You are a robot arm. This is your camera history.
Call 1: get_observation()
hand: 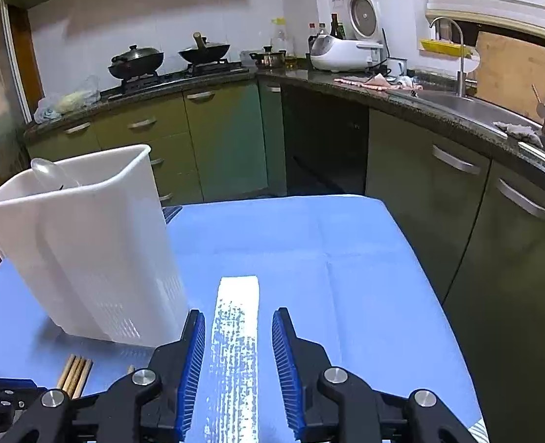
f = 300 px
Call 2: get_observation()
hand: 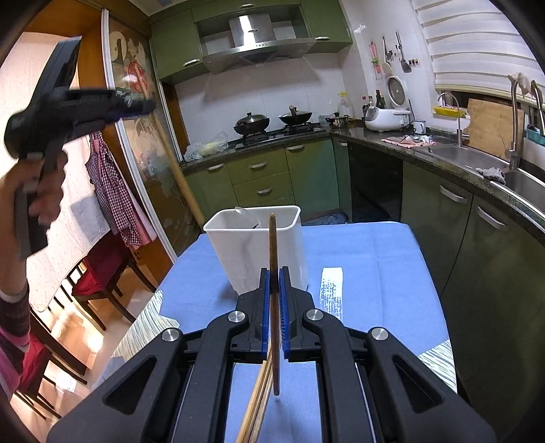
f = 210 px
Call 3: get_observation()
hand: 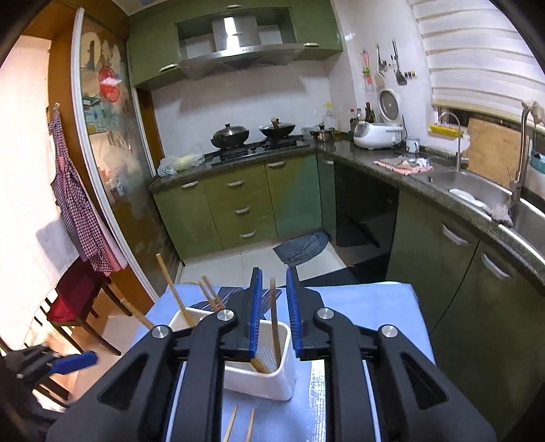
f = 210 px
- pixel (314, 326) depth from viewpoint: 7 cm
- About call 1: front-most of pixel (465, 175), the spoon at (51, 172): the spoon at (51, 172)
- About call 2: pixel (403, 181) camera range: 80 cm
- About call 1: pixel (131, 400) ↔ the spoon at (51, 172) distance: 21 cm
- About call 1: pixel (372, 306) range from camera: 26 cm
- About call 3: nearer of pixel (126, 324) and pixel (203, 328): pixel (203, 328)
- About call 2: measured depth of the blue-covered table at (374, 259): 39 cm
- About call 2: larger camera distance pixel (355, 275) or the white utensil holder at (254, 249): pixel (355, 275)
